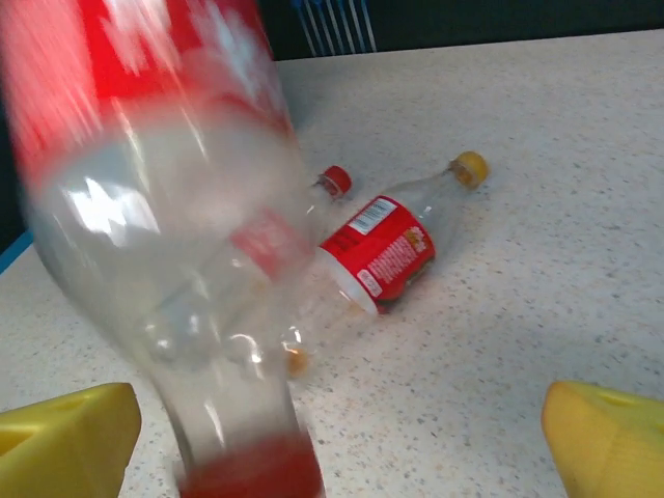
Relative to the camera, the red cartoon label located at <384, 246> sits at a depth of 28.9 cm.
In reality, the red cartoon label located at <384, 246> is 6.2 cm wide.
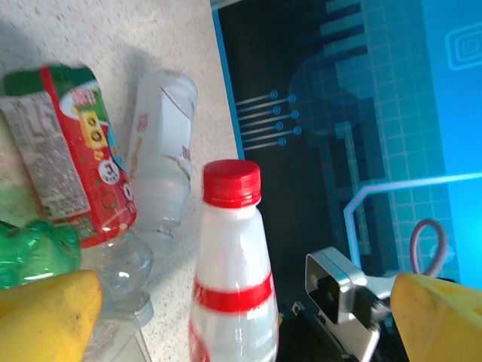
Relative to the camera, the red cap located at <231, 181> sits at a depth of 14.7 cm.
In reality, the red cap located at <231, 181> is 3.0 cm wide.
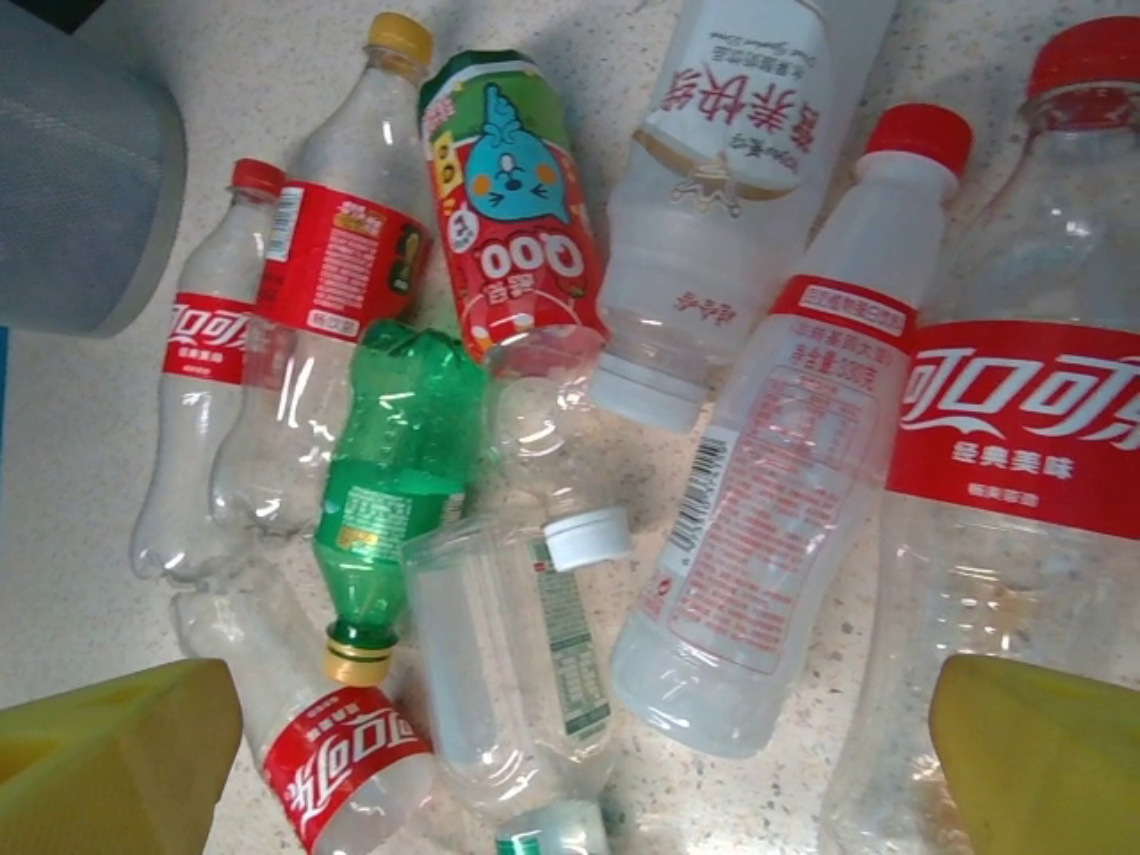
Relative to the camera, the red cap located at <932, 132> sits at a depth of 20.6 cm.
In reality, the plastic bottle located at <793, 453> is 5.0 cm wide.
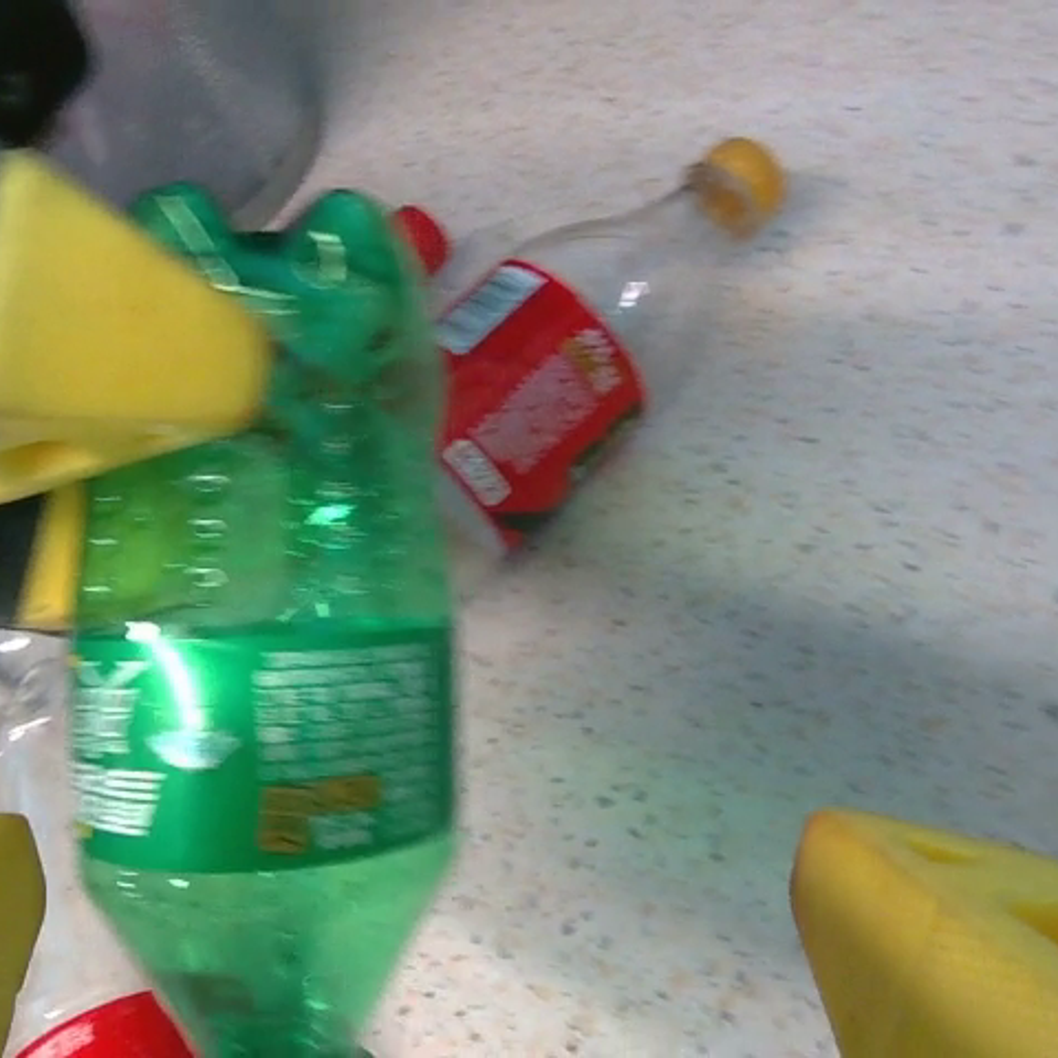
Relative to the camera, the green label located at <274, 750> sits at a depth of 11.7 cm.
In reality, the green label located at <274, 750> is 3.2 cm wide.
